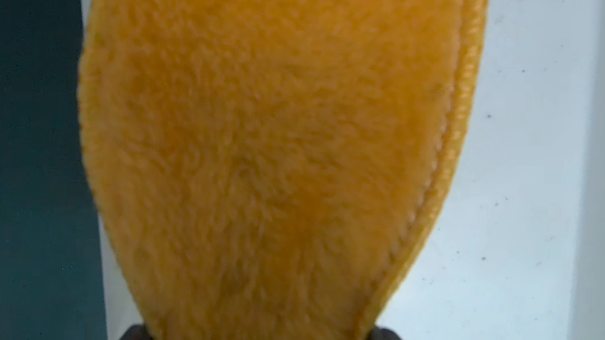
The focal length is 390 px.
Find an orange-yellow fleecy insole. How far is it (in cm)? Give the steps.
Position in the image: (289, 8)
Edges: (82, 135), (460, 147)
Apparent size = √((460 - 82)² + (147 - 135)²) = 378 px
True size ≈ 7.4 cm
Distance = focal length · true size / apparent size = 390 · 7.4 / 378 = 7.6 cm
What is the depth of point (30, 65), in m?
0.138
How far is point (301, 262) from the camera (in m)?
0.077
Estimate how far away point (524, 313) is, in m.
0.156
